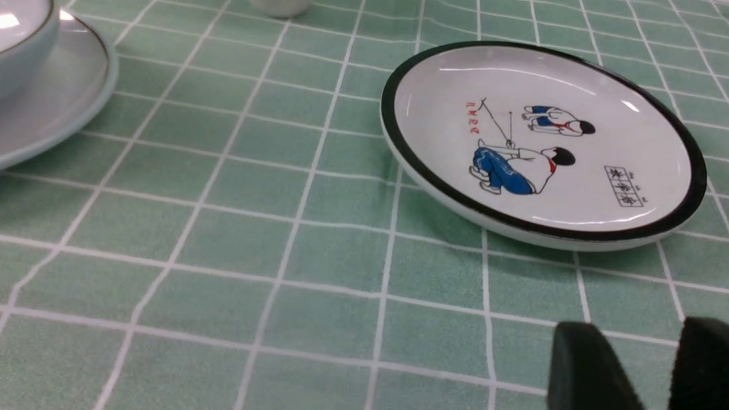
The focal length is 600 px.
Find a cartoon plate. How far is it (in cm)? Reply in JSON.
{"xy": [539, 144], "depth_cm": 36.8}
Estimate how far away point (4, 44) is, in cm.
30.2
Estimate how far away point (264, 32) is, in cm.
42.3
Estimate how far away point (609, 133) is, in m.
0.388
